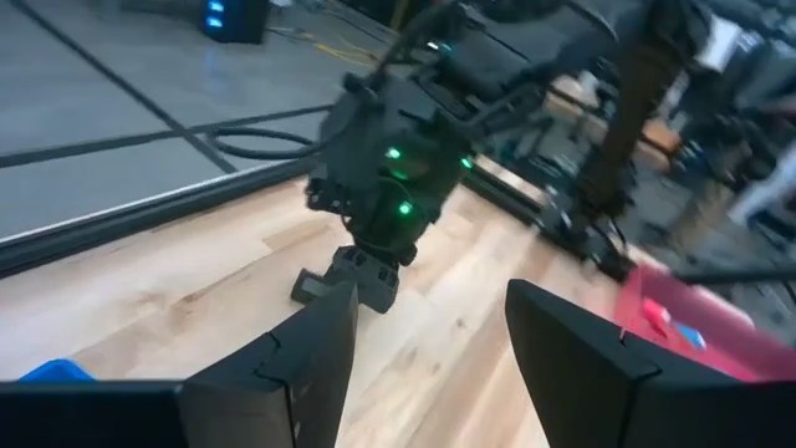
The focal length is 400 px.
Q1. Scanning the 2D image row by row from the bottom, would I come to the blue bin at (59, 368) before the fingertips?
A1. yes

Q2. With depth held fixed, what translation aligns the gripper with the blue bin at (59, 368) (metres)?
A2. left by 0.209, down by 0.101

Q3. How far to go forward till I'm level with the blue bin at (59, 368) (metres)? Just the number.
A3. 0.092

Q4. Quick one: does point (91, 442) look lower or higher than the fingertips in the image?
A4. lower

